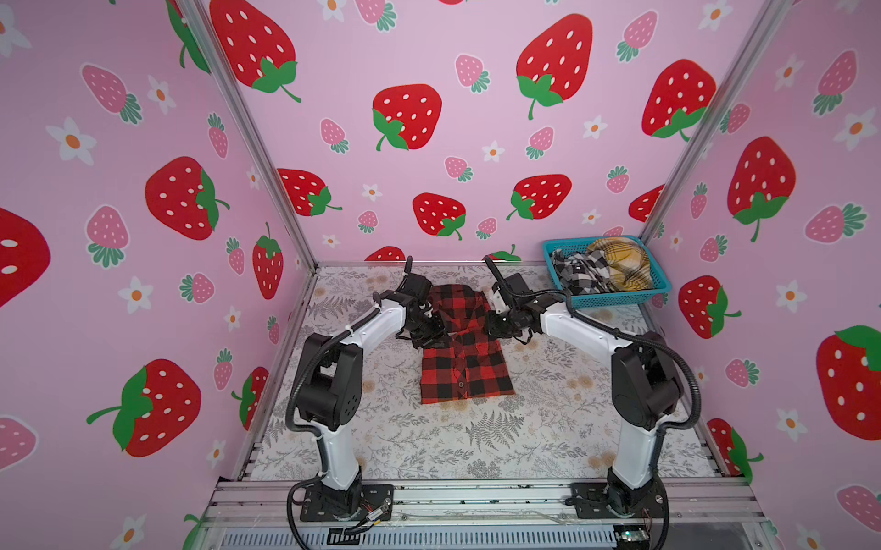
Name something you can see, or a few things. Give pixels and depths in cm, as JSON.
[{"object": "aluminium front rail frame", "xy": [244, 514], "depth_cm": 74.0}, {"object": "yellow plaid shirt", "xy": [629, 267], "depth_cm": 108.7}, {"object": "black white plaid shirt", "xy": [588, 273], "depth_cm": 107.6}, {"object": "teal plastic basket", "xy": [610, 271], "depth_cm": 110.2}]
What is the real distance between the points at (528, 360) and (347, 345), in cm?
61.3
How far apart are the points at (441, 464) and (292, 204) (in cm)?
89.4
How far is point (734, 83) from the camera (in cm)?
78.9
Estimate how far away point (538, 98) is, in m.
0.841
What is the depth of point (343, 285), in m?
1.172
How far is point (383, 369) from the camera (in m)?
0.972
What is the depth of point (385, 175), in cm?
100.5
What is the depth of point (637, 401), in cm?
50.1
